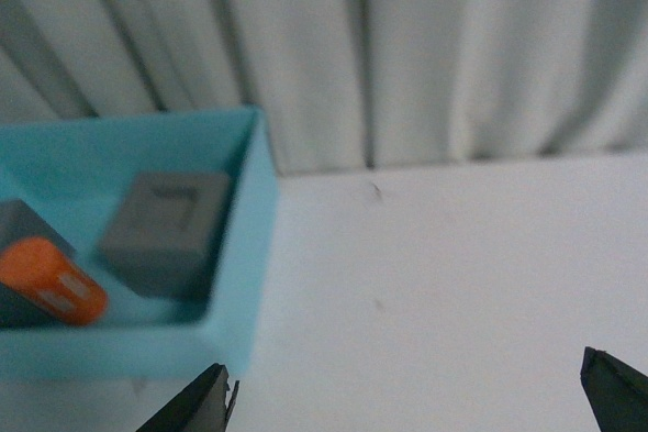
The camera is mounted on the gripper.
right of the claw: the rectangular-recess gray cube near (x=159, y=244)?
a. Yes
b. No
b. No
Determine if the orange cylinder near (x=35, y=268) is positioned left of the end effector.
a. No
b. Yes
b. Yes
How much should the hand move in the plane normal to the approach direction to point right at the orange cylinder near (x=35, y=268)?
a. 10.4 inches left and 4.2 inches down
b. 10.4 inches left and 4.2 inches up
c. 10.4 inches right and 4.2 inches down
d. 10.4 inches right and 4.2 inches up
a. 10.4 inches left and 4.2 inches down
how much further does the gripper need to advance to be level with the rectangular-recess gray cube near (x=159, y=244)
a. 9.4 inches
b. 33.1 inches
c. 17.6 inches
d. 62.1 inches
a. 9.4 inches
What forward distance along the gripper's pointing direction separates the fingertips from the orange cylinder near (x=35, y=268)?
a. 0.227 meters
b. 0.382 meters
a. 0.227 meters
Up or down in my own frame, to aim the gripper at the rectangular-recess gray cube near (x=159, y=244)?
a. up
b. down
b. down
